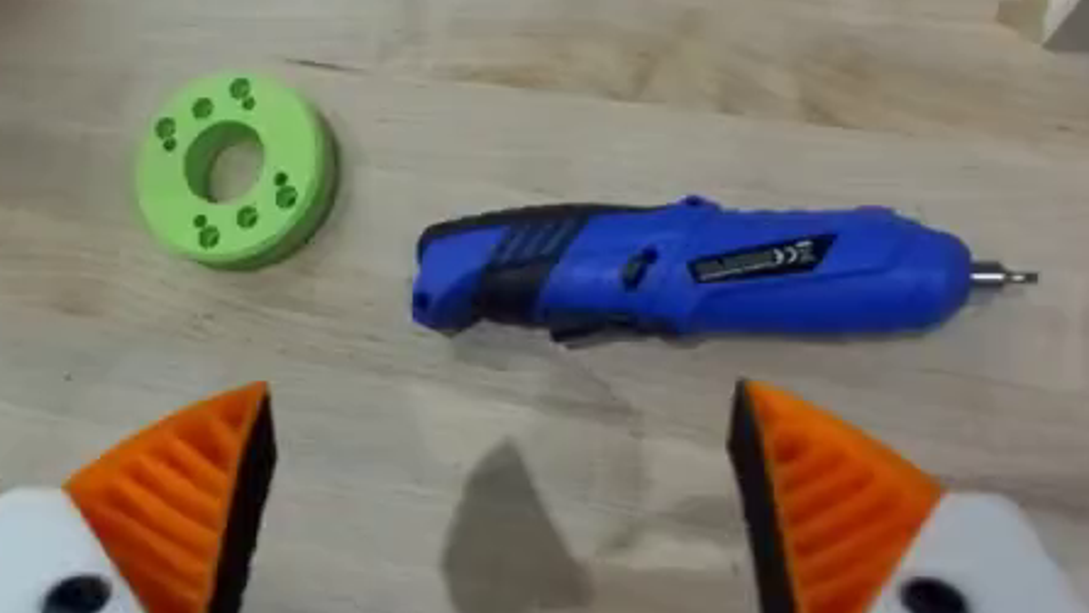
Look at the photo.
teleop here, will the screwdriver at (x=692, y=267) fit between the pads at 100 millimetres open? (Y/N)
Y
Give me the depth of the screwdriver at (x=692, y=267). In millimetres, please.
320 millimetres.
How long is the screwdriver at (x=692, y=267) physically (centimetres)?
I'd say 19.8 centimetres.
